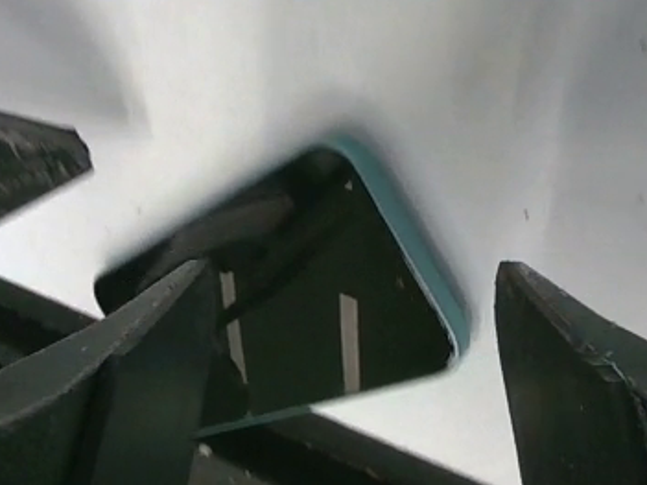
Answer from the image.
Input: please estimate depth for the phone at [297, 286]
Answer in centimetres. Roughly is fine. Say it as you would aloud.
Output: twenty-one centimetres
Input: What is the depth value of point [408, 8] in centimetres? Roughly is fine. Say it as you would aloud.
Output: seventeen centimetres
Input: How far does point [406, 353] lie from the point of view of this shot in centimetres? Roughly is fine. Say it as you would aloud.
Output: twenty centimetres
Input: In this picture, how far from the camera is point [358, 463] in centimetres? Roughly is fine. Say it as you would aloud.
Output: twenty-five centimetres
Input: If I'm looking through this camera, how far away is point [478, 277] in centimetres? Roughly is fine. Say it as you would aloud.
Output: nineteen centimetres
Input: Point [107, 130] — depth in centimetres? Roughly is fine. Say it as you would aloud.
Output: twenty-five centimetres
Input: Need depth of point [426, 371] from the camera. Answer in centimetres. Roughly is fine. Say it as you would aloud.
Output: twenty centimetres
